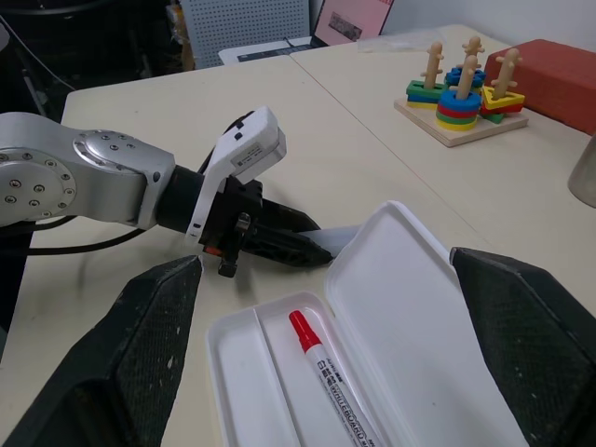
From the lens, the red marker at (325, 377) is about 22.9 cm away.
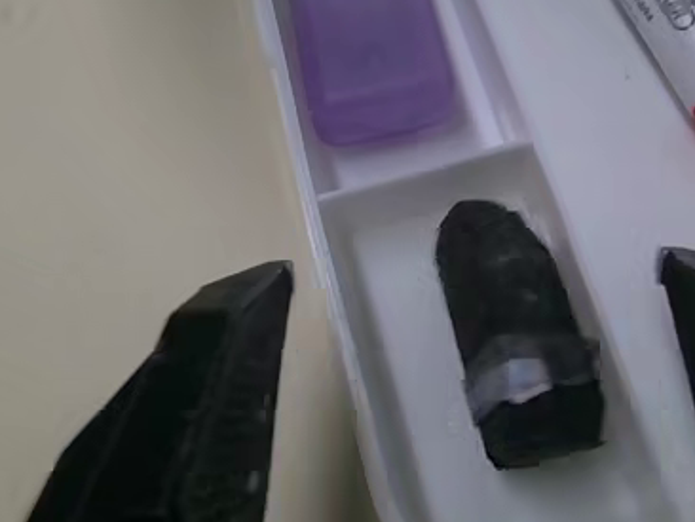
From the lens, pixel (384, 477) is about 11.9 cm away.
